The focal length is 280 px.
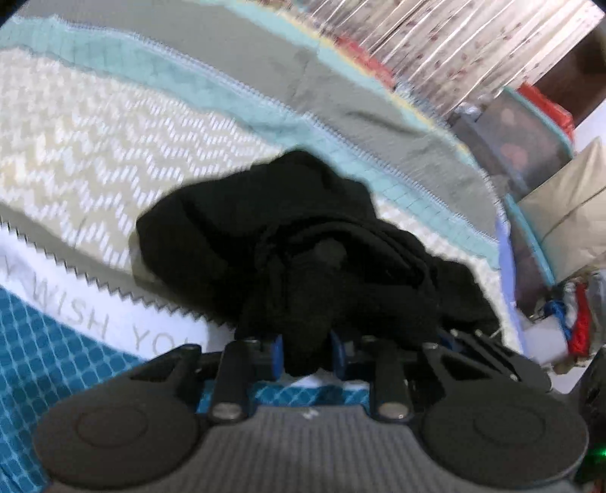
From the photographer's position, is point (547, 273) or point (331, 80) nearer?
point (331, 80)

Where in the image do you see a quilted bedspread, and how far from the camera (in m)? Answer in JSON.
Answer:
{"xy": [95, 144], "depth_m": 0.192}

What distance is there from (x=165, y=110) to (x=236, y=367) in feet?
1.08

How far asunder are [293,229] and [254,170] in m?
0.06

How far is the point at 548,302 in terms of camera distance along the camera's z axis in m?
0.60

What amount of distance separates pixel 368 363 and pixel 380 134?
1.739 feet

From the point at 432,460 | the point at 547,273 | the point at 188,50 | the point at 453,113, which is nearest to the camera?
the point at 432,460

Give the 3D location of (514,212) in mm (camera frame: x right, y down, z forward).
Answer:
(659, -158, 740)

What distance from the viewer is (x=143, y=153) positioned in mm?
227

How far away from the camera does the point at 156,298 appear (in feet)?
0.58

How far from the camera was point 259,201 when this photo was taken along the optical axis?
168 millimetres

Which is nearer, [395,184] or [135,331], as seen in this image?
[135,331]

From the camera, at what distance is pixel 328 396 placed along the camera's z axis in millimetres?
209

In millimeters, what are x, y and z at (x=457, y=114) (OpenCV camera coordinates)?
(708, -720, 1117)

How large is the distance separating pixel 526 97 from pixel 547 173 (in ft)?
1.49

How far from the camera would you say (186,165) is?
0.26 metres

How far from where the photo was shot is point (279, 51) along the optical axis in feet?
1.43

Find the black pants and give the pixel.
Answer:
(303,247)

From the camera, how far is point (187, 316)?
18.6cm
